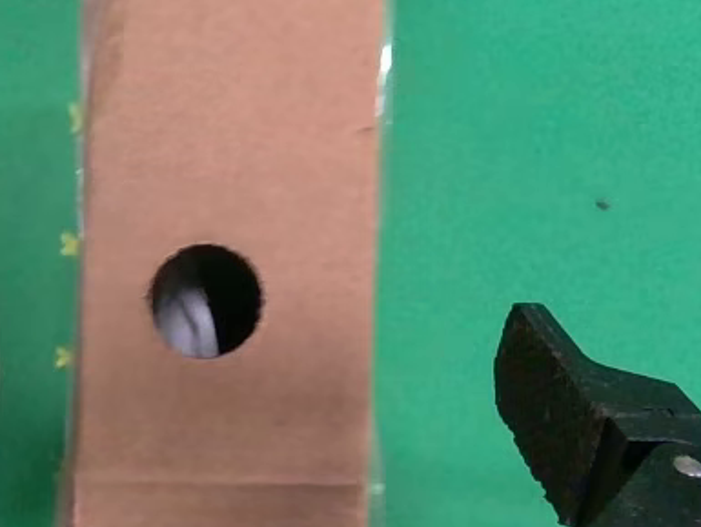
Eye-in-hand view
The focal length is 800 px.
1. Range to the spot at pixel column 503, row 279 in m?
0.398 metres
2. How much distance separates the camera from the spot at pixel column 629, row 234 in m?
0.416 metres
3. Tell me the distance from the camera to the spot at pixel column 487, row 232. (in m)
0.398 metres
